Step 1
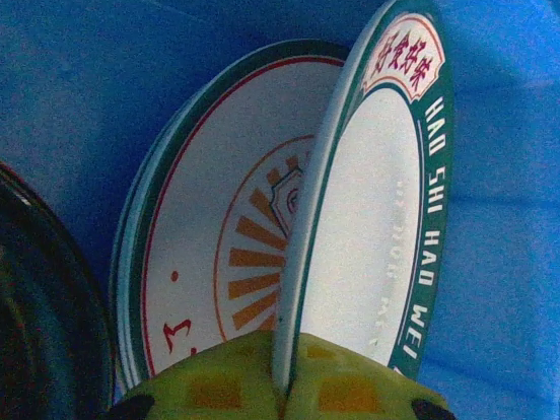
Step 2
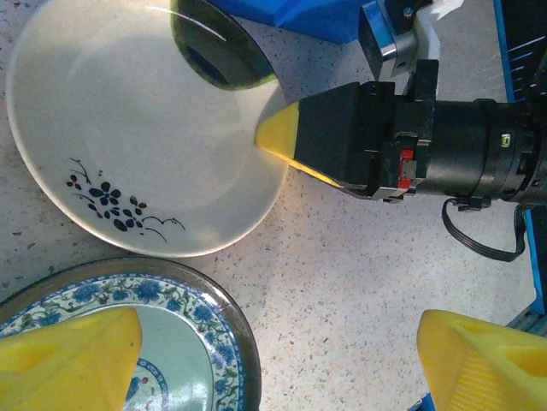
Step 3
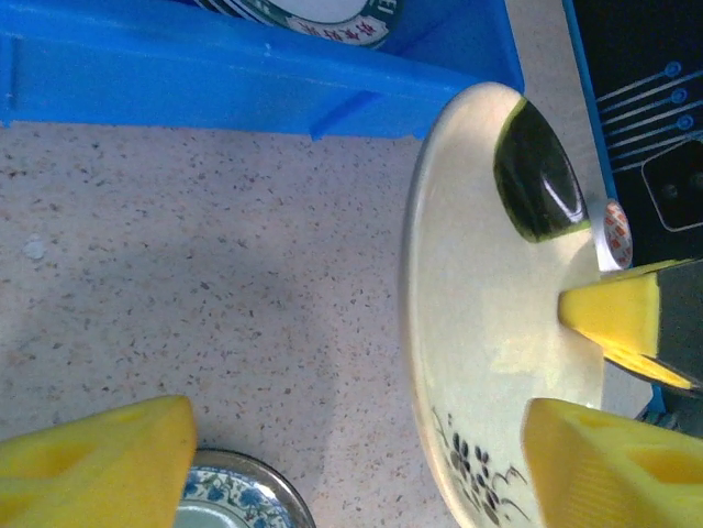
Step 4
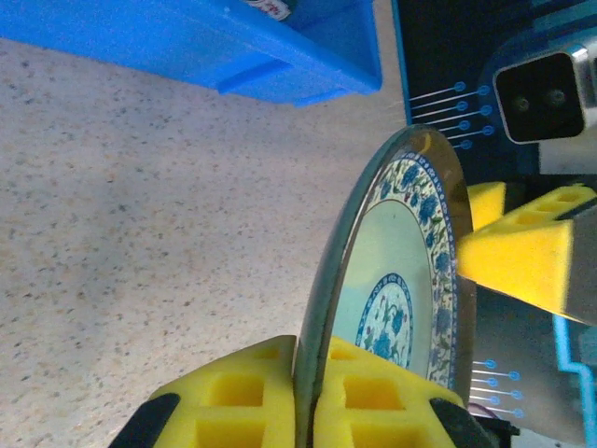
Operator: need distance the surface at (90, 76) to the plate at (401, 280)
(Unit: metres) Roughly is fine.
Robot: Around 0.19 metres
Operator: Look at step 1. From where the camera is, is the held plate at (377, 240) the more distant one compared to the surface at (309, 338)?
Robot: Yes
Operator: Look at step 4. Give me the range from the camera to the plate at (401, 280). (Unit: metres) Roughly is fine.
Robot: Around 0.15 metres
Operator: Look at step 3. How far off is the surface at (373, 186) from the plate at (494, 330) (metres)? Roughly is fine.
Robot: Around 0.16 metres
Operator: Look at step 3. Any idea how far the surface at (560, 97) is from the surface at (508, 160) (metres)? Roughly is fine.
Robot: Around 0.47 metres
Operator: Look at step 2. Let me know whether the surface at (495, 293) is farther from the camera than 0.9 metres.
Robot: No
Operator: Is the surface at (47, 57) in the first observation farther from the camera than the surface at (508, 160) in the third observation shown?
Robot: No
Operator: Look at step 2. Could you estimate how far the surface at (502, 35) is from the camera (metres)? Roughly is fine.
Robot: Around 0.59 metres
